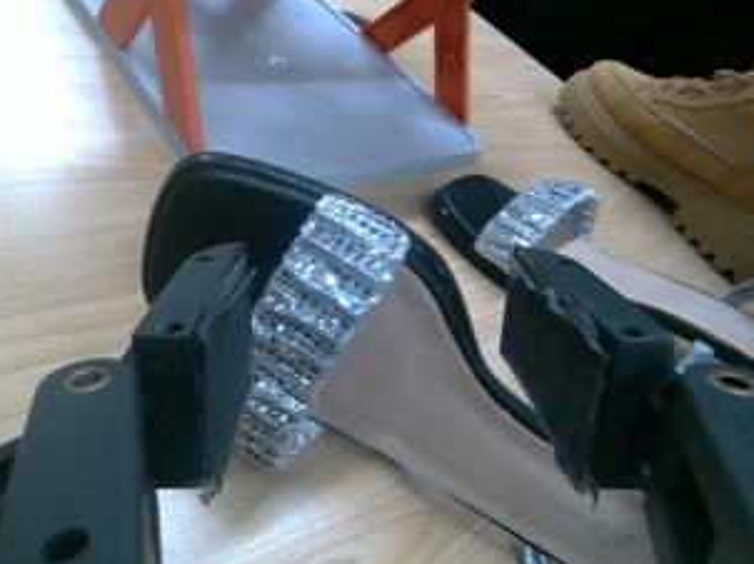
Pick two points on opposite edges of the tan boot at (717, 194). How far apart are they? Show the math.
Real size ≈ 15.6 cm
Edge pixels: (717, 73), (717, 268)
Apparent size = 268 - 73 = 195 px
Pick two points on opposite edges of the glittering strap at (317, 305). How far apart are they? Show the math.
Real size ≈ 8.9 cm
Edge pixels: (246, 453), (366, 206)
Apparent size = √((366 - 246)² + (453 - 206)²) = 275 px
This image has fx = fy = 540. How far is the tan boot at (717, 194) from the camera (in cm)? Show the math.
Distance = focal length · real size / apparent size = 540 · 15.6 / 195 = 43.2 cm
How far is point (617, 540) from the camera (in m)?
0.193
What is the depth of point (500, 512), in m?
0.205
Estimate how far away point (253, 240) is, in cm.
17.3
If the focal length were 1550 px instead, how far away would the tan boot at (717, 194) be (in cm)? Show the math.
Distance = focal length · real size / apparent size = 1550 · 15.6 / 195 = 124.0 cm
